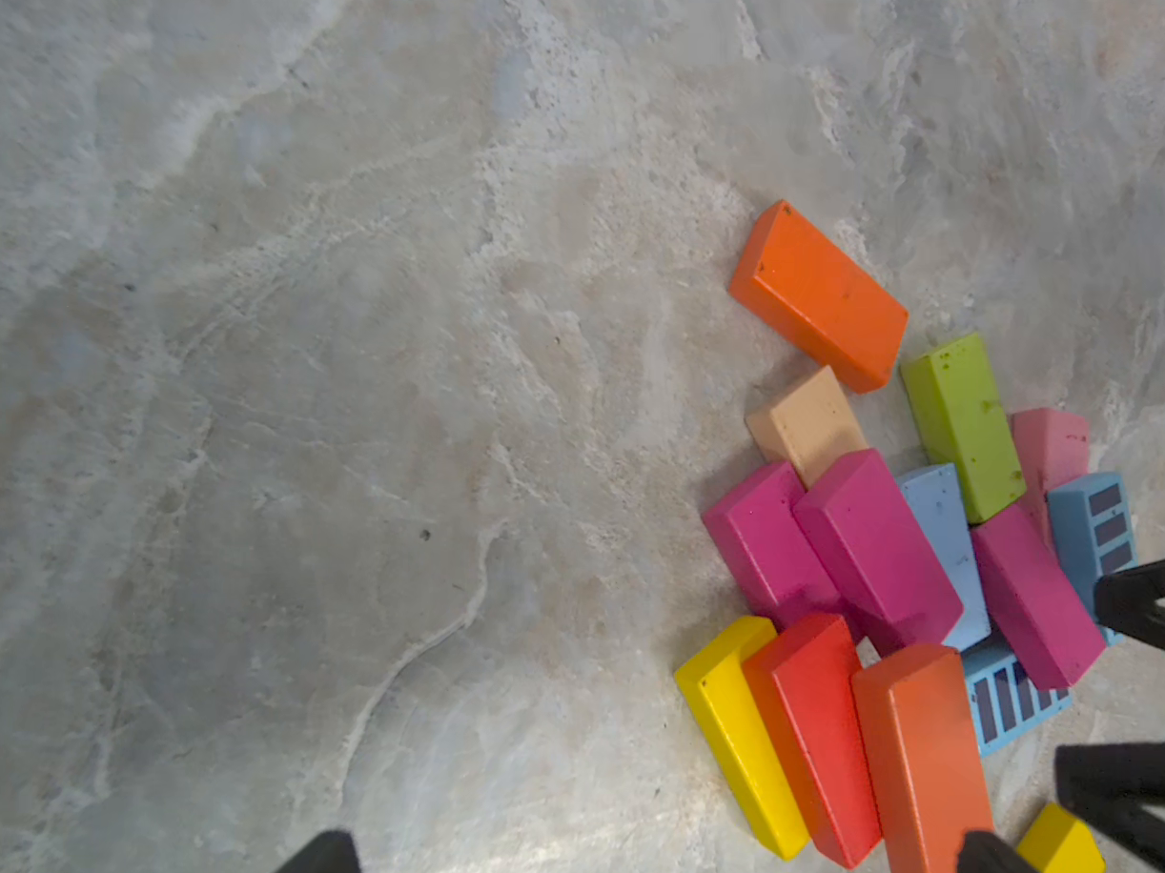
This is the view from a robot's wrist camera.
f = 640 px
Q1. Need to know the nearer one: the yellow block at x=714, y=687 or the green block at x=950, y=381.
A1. yellow block

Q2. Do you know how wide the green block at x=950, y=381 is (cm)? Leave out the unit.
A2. 3.3

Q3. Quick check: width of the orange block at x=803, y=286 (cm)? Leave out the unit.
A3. 3.2

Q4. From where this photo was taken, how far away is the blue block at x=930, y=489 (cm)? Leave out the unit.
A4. 22.4

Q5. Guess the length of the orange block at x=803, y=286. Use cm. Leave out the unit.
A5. 6.4

